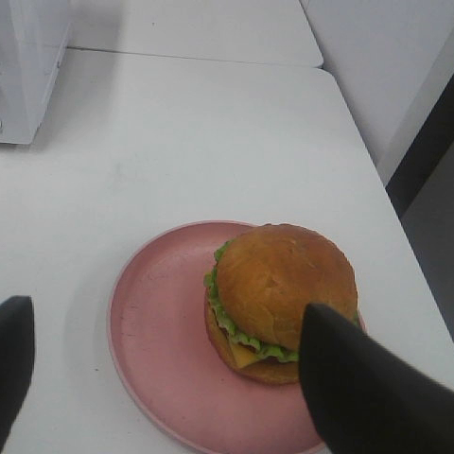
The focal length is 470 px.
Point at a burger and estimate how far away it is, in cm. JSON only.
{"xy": [282, 298], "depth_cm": 28.9}
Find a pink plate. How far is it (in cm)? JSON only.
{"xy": [159, 351], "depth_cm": 35.4}
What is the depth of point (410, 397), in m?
0.080
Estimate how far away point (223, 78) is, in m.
0.646
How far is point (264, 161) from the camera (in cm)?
53.3
